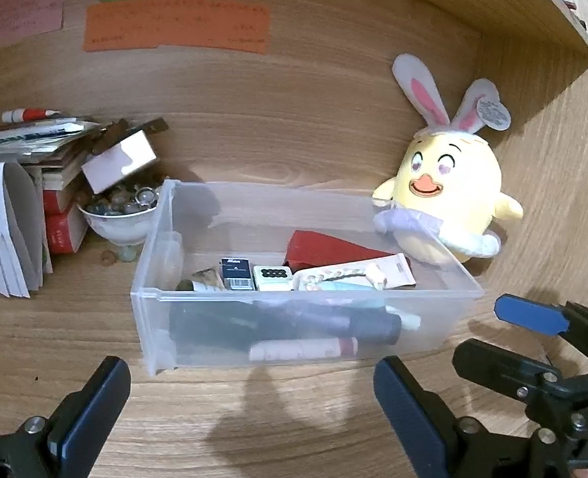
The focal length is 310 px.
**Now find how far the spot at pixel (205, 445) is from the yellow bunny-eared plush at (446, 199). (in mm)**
333 mm.

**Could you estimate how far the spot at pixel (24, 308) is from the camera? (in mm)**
195 mm.

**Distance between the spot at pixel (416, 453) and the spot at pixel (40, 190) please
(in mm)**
319 mm.

